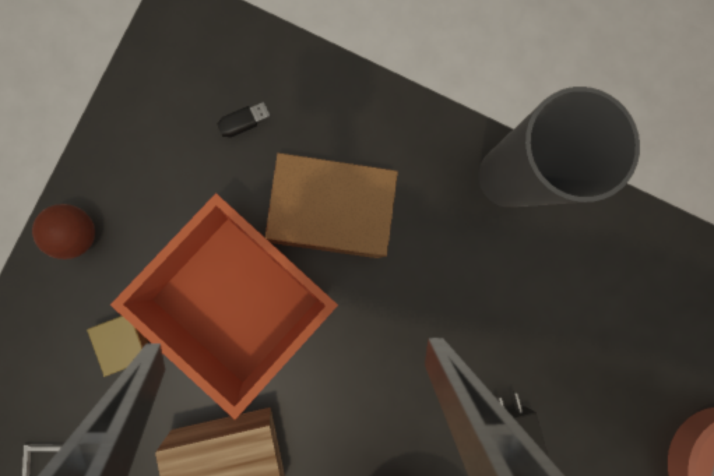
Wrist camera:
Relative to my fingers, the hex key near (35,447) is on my left.
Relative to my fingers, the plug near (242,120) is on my left.
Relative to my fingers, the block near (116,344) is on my left.
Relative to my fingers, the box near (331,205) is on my right.
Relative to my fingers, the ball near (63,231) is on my left.
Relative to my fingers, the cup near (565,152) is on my right.
